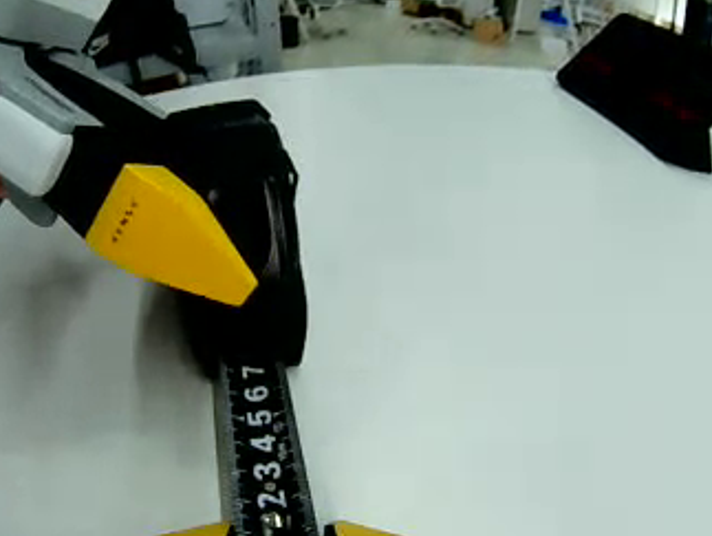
Operator: Give the range difference of point [594, 129] relative to point [58, 142]. In mm, please.
Robot: about 281mm
Operator: Please determine how far apart point [594, 129] and point [120, 404] are. In mm, please.
Robot: about 427mm
Operator: Distance of point [358, 512] from camera < 78mm? (yes/no)
Robot: no
Operator: When you look at this photo, can you tell me which of the two, point [468, 9] or point [391, 82], is positioned farther away from the camera that took it?
Robot: point [468, 9]
Operator: In this image, which is closer: point [307, 31] or point [120, 404]?
Robot: point [120, 404]
